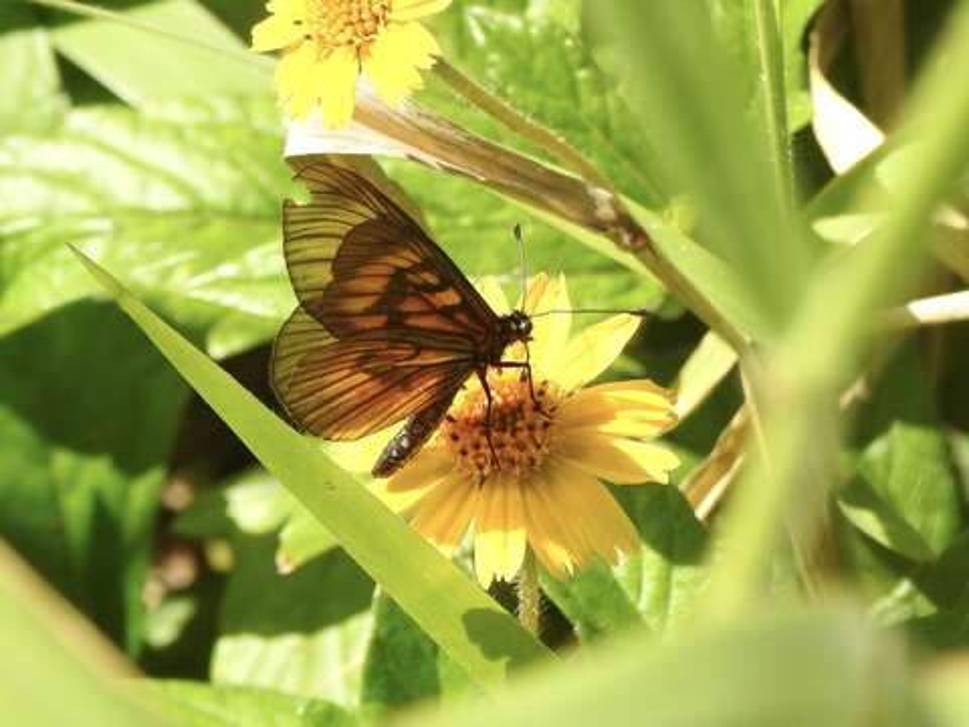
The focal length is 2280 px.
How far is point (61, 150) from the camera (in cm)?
25.2
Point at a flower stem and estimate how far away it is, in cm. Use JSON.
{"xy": [519, 124], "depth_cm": 19.8}
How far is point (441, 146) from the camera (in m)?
0.202
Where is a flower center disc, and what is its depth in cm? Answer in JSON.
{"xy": [505, 429], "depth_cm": 18.3}
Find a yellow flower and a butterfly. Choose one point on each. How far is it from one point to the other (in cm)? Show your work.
Yellow flower: pixel (537, 453), depth ≈ 18.3 cm
Butterfly: pixel (380, 322), depth ≈ 18.4 cm
Difference across the image ≈ 1.6 cm
Depth difference = 18.4 - 18.3 = 0.1 cm
Distance = √(difference across the image² + depth difference²) = √(1.6² + 0.1²) = 1.6 cm
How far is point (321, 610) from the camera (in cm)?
23.7
